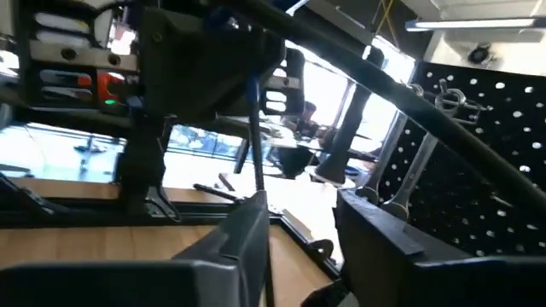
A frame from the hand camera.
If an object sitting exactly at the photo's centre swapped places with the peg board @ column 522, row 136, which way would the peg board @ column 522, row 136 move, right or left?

Left

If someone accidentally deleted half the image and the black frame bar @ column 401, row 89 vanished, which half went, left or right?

Right

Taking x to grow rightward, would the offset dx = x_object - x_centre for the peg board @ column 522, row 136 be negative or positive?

Positive

